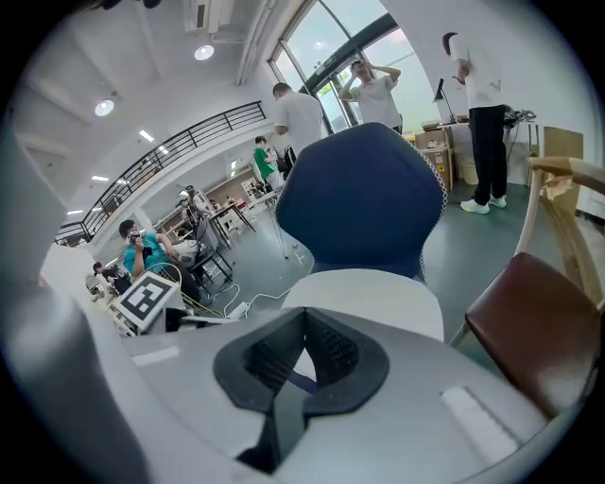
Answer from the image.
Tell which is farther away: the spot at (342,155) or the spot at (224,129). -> The spot at (224,129) is further.
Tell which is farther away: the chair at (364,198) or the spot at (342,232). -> The spot at (342,232) is further.
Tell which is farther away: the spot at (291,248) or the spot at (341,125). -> The spot at (341,125) is further.
